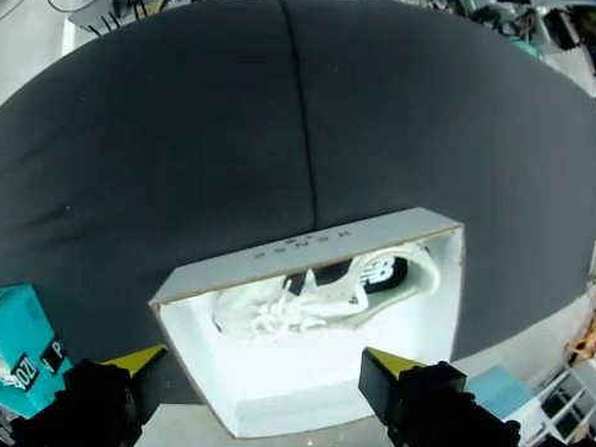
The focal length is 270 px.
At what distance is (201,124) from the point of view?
0.317 meters

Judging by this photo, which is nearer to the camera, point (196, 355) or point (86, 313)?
point (196, 355)

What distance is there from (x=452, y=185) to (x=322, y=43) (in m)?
0.282

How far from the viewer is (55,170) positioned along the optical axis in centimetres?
29.4

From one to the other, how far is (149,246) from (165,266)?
3.8 cm

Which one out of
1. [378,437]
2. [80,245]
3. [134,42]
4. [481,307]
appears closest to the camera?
[134,42]

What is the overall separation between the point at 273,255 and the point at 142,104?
0.276 metres

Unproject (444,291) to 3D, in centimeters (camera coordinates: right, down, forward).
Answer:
(20.8, 8.8, 32.5)

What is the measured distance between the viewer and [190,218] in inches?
13.44

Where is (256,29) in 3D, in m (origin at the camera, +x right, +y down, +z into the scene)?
(-0.047, -0.269, 0.294)

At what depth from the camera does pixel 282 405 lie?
0.391m

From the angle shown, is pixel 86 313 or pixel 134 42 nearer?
pixel 134 42

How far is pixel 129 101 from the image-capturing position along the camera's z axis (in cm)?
29.4

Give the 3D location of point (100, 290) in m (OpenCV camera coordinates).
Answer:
(-0.328, 0.105, 0.347)

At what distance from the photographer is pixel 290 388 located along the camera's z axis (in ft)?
1.354

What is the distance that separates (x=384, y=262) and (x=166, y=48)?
0.419 meters

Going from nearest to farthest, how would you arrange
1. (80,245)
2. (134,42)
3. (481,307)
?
1. (134,42)
2. (80,245)
3. (481,307)

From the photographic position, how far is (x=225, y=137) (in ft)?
1.064

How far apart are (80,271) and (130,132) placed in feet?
0.822

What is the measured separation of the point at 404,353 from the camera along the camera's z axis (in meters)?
0.424

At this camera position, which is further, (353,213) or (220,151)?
(353,213)

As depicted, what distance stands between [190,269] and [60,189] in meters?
0.269

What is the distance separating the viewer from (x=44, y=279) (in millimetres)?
328
